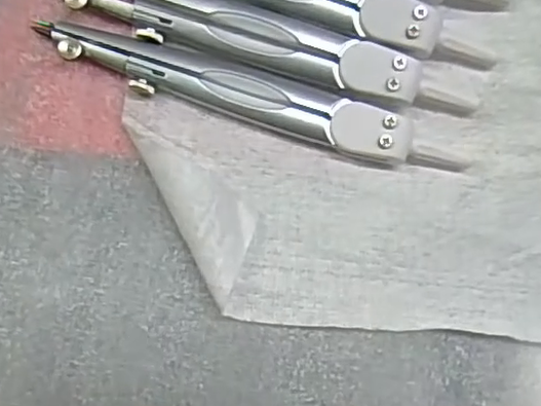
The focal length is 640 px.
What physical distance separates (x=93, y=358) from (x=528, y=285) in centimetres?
12.6

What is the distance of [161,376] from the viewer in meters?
0.17

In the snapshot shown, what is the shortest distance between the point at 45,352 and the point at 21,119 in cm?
6.7

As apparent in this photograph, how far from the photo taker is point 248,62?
7.37 inches

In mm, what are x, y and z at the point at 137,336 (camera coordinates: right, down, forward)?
(-35, 35, 172)

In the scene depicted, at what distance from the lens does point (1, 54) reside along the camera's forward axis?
0.19 m

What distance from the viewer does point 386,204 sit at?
186 mm

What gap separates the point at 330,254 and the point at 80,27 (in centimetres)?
9.9

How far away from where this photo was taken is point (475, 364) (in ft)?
0.61

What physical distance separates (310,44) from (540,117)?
0.07 meters

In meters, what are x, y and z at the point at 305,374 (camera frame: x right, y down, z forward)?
(0.009, 0.046, 0.172)

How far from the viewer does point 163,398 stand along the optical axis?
167 mm

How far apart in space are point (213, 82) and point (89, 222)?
0.174 feet

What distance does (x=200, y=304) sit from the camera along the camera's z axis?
17.5 cm

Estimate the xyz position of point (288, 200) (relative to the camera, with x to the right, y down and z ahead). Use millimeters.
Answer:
(5, -1, 184)

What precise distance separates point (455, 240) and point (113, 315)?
99 millimetres

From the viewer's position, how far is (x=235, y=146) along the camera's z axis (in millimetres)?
189

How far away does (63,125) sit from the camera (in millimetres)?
188
